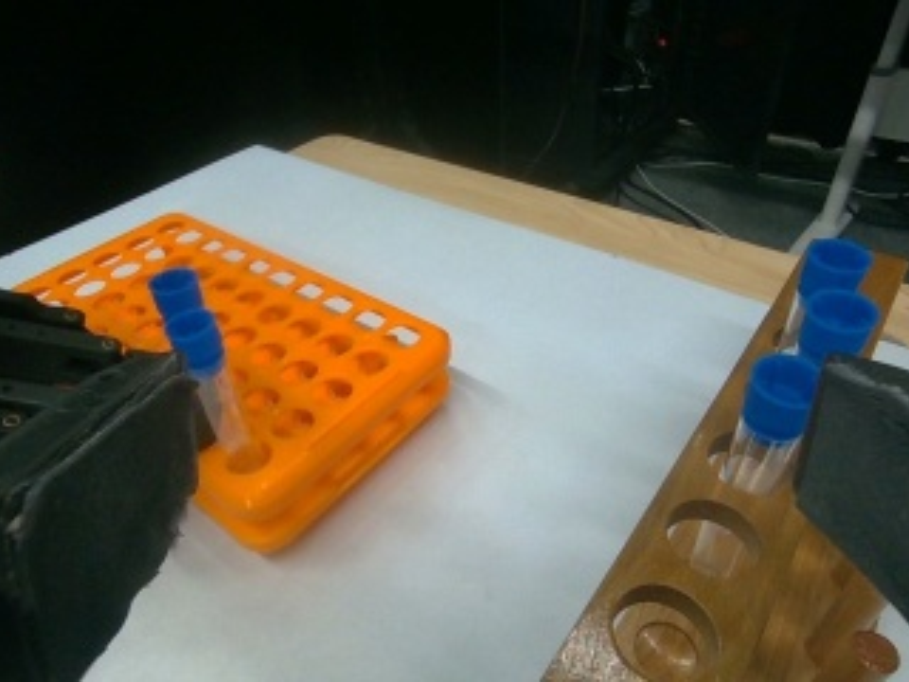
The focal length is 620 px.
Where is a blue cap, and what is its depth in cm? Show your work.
Pixel: (779, 390)
Opposite edges: (770, 438), (788, 357)
Span in the image = sqrt((788 - 770)^2 + (438 - 357)^2) = 83 px
Actual span: about 2.0 cm
Distance = focal length * actual span / span in the image = 620 * 2.0 / 83 = 14.9 cm
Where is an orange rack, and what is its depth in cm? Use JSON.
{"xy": [336, 362], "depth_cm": 27.9}
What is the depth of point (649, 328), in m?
0.354
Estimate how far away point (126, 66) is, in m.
1.083
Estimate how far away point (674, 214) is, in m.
1.691
